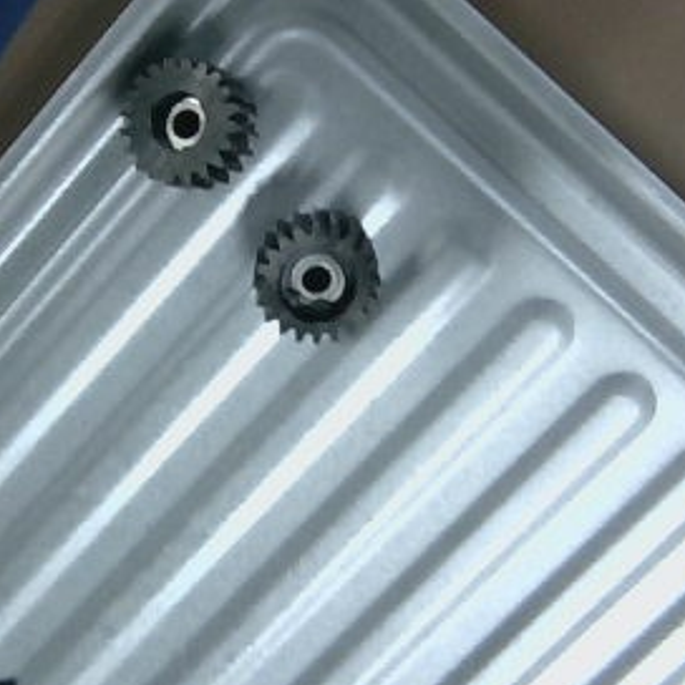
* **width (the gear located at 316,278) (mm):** 21
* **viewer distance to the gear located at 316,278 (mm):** 204
